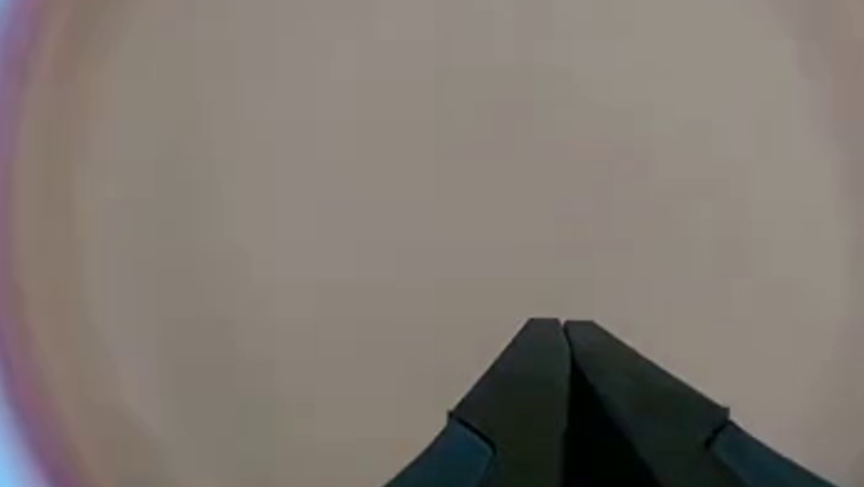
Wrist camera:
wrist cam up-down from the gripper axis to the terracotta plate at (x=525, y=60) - Up by 2.9 cm
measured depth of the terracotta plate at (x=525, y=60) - 16.5 cm
